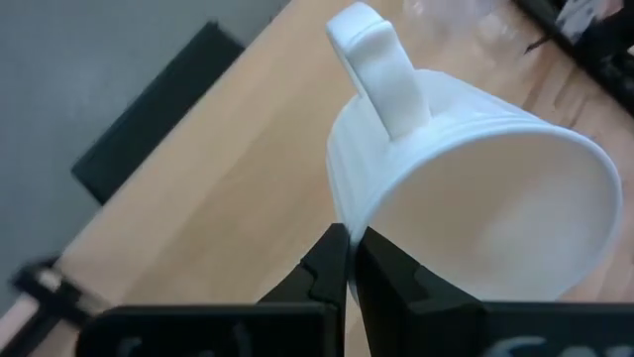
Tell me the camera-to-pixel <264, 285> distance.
23.9 cm.
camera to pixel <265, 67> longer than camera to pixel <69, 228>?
No.
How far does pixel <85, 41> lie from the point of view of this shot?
112.4 cm.
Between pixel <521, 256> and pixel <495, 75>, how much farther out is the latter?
18.6 cm.
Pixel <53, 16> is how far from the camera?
110.9 cm.
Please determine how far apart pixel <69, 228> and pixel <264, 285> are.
112.7 cm.
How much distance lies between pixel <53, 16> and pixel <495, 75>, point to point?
143.7 cm.
